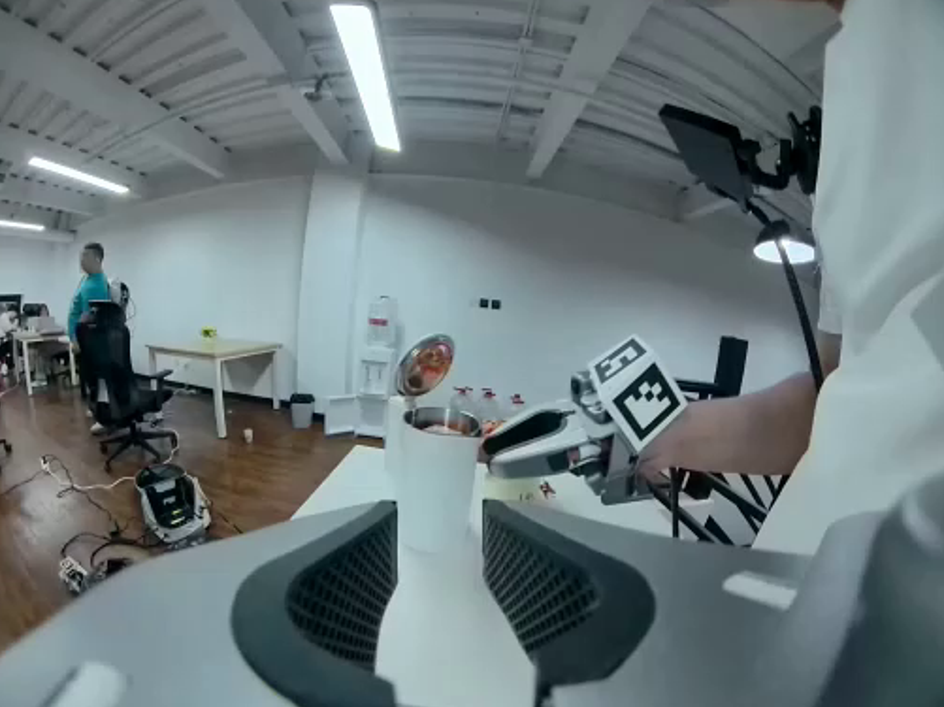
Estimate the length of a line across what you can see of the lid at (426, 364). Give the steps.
Real size ≈ 12.9 cm
Edge pixels: (398, 393), (451, 339)
Size in pixels = √((451 - 398)² + (393 - 339)²) = 76 px
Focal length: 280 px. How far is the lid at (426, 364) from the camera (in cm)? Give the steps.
Depth = focal length · real size / size in pixels = 280 · 12.9 / 76 = 47.5 cm
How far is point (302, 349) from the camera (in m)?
2.729
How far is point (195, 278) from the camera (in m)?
2.845
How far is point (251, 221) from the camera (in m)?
2.732
